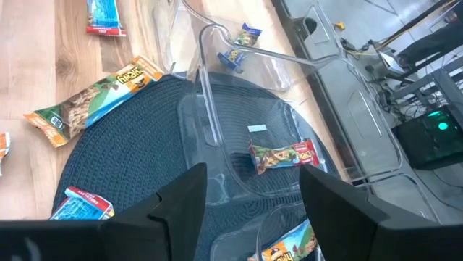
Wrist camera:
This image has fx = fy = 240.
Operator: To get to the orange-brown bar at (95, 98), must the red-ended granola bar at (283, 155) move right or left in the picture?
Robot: left
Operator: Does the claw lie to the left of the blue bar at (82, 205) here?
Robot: No
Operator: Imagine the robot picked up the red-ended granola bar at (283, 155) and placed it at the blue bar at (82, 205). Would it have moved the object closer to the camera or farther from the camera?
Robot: closer
